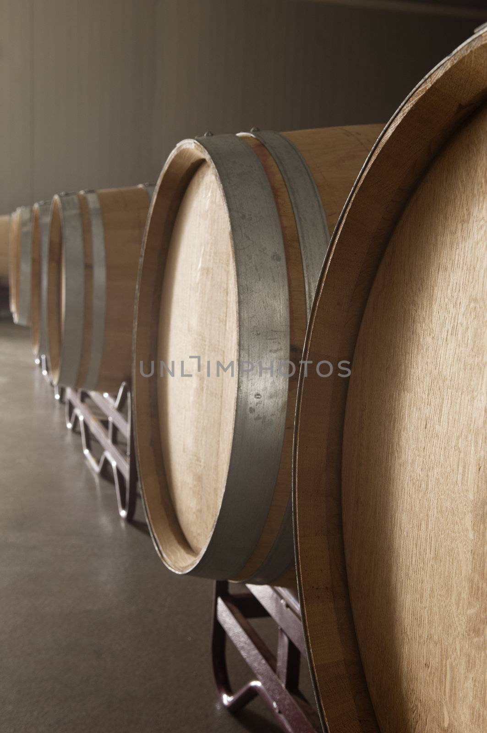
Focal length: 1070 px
What's the straight distance from the point at (450,390) over to the wine barrel at pixel (235,323) in m?
About 0.44 metres.

Depth ordering question: the point at (407,150) in front of the wine barrel at pixel (235,323) relative to the camera?
Yes.

Along the viewing direction, how far away is the point at (254,334) in m?
About 1.29 metres.

Who's closer to the camera, the point at (251,484) or the point at (450,390)?
The point at (450,390).

Please estimate how far the point at (407,150) lies from the point at (251,484). I need it in m.
About 0.47 metres.

